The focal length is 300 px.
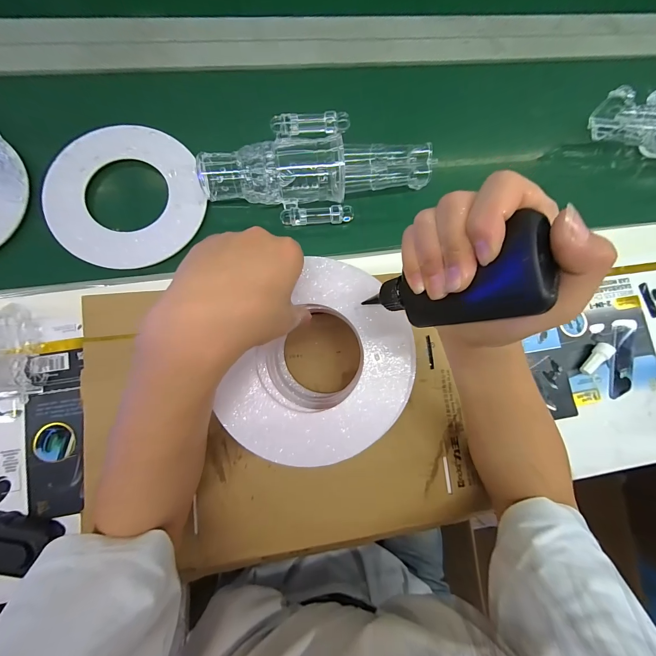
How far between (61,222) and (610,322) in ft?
2.466

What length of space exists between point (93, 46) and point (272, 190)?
0.344 m

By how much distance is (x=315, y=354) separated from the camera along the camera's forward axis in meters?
0.383

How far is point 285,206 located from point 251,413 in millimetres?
271

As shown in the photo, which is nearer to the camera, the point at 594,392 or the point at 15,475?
the point at 15,475

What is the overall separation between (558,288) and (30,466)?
1.701 feet

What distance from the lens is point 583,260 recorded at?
14.4 centimetres

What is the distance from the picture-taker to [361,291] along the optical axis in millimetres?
298

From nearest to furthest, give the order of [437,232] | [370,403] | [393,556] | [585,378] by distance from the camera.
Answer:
1. [437,232]
2. [370,403]
3. [585,378]
4. [393,556]

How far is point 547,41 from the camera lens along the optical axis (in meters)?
0.551

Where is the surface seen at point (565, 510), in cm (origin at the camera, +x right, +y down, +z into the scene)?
(21.9, 16.8, 27.7)

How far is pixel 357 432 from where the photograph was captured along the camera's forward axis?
28.1 centimetres

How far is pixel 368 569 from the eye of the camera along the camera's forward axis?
1.449 ft

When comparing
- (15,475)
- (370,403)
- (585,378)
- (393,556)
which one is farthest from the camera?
(393,556)

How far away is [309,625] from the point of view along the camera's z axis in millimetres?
289

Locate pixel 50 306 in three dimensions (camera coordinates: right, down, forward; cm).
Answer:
(-34.3, -2.6, 37.1)

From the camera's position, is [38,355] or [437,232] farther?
[38,355]

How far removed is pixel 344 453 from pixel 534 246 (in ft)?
0.728

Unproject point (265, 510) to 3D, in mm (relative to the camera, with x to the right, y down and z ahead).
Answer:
(-75, 217, 357)

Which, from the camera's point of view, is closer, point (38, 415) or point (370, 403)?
point (370, 403)

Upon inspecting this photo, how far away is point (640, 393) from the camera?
420 mm

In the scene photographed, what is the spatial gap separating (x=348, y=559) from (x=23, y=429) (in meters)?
0.459

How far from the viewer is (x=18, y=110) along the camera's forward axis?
0.408m
